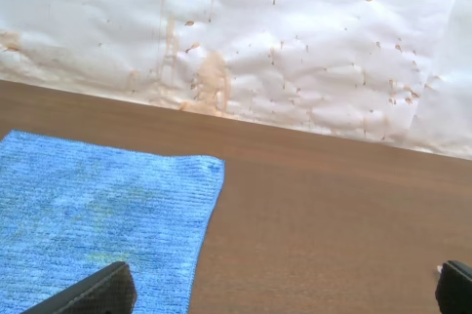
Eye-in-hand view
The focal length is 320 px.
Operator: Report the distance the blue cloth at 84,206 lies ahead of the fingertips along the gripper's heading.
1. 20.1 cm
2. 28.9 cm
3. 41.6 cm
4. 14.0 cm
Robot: 1.
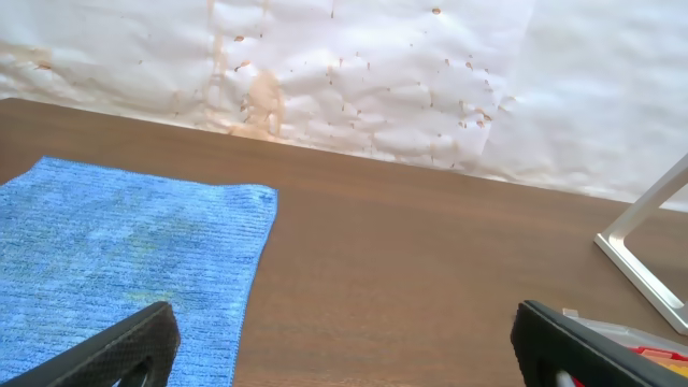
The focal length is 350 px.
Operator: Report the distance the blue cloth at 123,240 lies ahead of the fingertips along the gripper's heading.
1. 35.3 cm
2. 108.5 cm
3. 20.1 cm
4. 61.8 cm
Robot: 3.
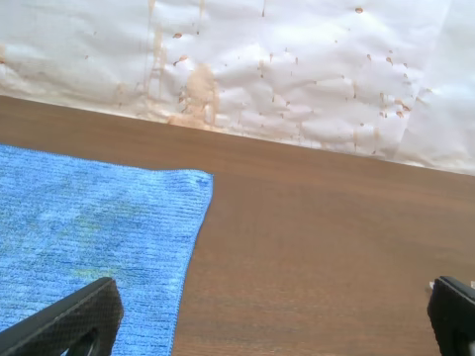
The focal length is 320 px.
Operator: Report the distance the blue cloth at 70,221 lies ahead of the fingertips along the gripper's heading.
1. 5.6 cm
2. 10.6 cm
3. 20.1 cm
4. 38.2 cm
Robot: 3.
